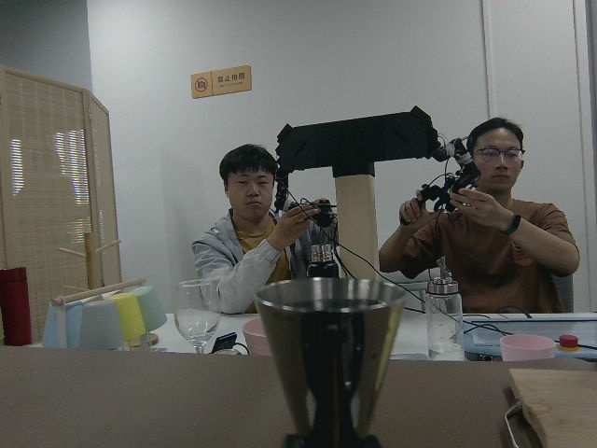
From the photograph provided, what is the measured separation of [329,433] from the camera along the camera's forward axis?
0.119m

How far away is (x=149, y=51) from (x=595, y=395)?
9.653 feet

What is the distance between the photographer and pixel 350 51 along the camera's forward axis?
2.422 metres

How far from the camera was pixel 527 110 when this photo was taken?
7.172 ft

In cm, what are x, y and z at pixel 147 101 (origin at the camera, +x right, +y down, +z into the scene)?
(-96.1, -79.5, 275.5)

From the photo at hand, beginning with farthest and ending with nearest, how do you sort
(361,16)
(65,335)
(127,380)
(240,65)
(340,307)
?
(240,65), (361,16), (65,335), (127,380), (340,307)

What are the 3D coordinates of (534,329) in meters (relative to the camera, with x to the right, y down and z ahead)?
(0.480, 0.211, 0.880)

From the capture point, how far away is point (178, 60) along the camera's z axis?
2695 mm

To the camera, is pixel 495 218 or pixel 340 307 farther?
pixel 495 218

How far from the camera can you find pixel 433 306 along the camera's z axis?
2.414 feet

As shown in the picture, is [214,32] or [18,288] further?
[214,32]

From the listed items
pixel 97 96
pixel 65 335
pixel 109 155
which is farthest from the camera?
pixel 97 96

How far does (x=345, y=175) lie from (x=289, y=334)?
3.516ft

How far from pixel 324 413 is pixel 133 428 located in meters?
0.363

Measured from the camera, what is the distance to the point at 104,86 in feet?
9.316

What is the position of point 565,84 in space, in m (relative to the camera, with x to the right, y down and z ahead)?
(1.320, -0.703, 2.139)

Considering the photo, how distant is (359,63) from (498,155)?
124.6 centimetres

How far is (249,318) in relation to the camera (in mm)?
1279

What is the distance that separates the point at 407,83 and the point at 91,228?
1.752 metres

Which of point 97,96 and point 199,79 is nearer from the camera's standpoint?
point 199,79

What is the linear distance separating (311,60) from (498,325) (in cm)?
196.8

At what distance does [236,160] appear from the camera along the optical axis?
1.431 meters

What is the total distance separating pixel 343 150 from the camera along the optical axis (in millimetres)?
1160
